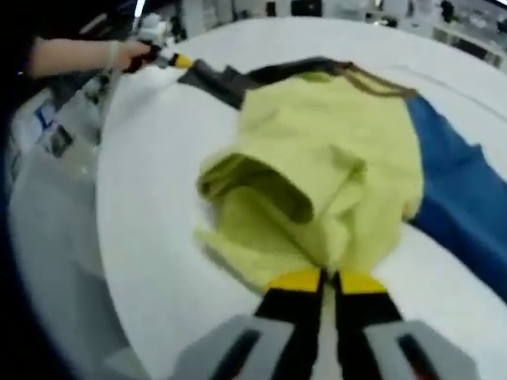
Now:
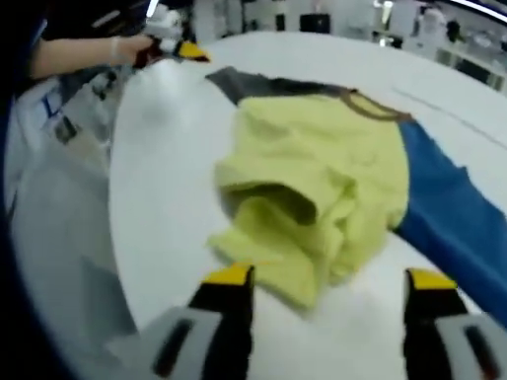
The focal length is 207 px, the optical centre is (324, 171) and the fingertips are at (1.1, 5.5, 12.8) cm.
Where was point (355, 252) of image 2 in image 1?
[368, 249]
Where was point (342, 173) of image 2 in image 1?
[351, 154]
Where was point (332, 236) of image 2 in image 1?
[336, 233]
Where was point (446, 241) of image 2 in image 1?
[468, 230]
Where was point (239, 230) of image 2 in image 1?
[228, 227]
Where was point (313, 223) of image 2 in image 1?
[312, 217]
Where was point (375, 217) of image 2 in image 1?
[388, 206]
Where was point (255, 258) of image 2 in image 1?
[249, 258]
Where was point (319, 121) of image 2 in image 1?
[318, 100]
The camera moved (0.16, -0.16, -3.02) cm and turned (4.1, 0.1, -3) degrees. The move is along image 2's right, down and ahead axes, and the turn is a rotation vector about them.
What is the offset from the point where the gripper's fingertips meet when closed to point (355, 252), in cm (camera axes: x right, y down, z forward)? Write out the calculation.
Match in image 1: (368, 249)
Lens distortion: small
Without the rotation = (368, 249) rotated by (-4.1, -0.1, 3) degrees = (364, 269)
Shift in y = 269 - 252 = 17 px
Pixels from centre = 269 - 171 = 98 px
Depth = (focal length * move down - pixels from centre * move ahead) / shift = (207 * (-0.16) - 98 * (-3.02)) / 17 = (-33.12 - (-295.96)) / 17 = 262.84 / 17 = 15.5 cm
Right of the camera ~ 2.5 cm
Down from the camera ~ 6.4 cm
Offset = (right, down, depth) - fingertips = (2.5, 6.4, 15.5) - (1.1, 5.5, 12.8) = (1.4, 0.9, 2.7) cm
Between the fingers? no
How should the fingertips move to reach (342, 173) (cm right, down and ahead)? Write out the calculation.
Match in image 1: (351, 154)
Lens distortion: small
Without the rotation = (351, 154) rotated by (-4.1, -0.1, 3) degrees = (351, 170)
Shift in x = 351 - 342 = 9 px, too small to triangulate
Estimated depth ~ 20.7 cm
Right of the camera = (x - centre x) * depth / focal length = (342 - 324) * 20.7 / 207 = 1.8 cm
Down from the camera = (y - centre y) * depth / focal length = (173 - 171) * 20.7 / 207 = 0.2 cm
Offset = (right, down, depth) - fingertips = (1.8, 0.2, 20.7) - (1.1, 5.5, 12.8) = (0.7, -5.3, 7.9) cm
Between the fingers? no
